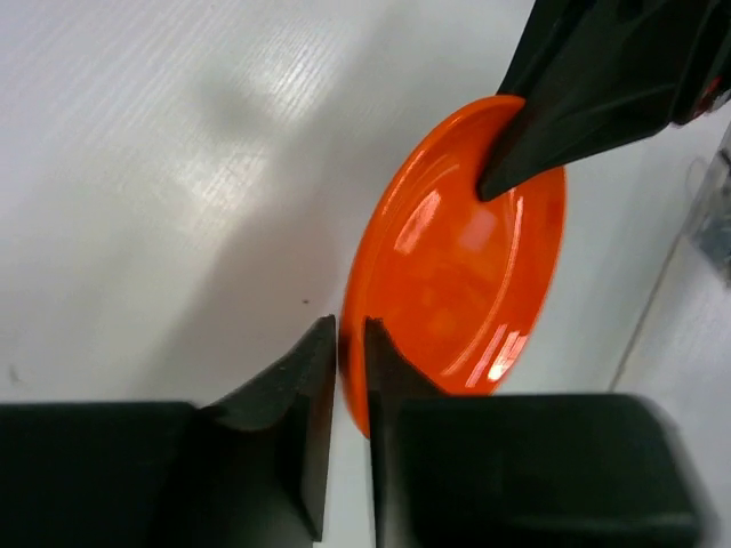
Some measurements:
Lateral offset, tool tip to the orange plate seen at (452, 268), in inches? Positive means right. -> 1.7
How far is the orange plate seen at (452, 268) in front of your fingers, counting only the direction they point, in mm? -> 46
